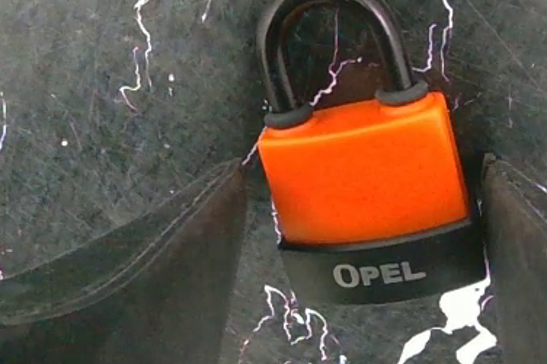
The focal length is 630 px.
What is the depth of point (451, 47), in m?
0.14
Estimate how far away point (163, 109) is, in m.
0.16
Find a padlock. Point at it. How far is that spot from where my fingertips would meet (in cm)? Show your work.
Where the fingertips would meet: at (335, 168), depth ≈ 14.9 cm
Padlock: at (378, 217), depth ≈ 13.5 cm
Forward = object depth - fingertip depth = 13.5 - 14.9 = -1.4 cm
Right of the fingertips ≈ 1.0 cm
Down from the fingertips ≈ 0.9 cm
Total distance = √(forward² + right² + down²) = √((-1.4)² + 1.0² + 0.9²) = 1.9 cm
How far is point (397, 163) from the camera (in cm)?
13.1
